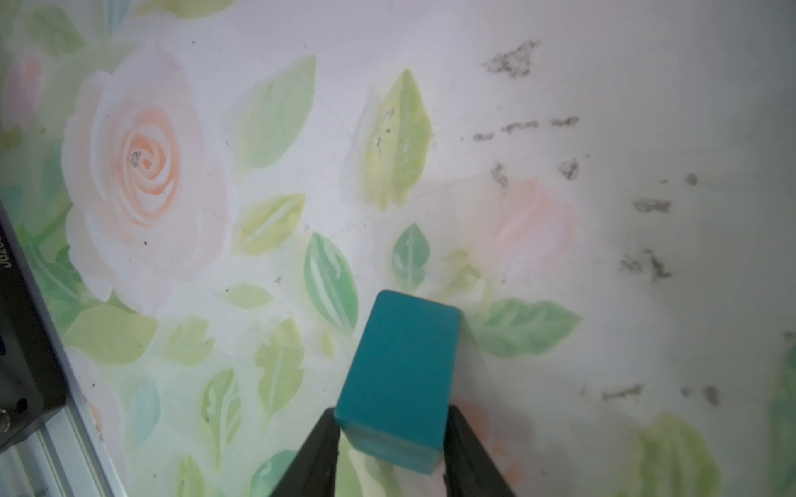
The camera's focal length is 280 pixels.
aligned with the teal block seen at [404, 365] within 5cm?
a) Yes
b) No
a)
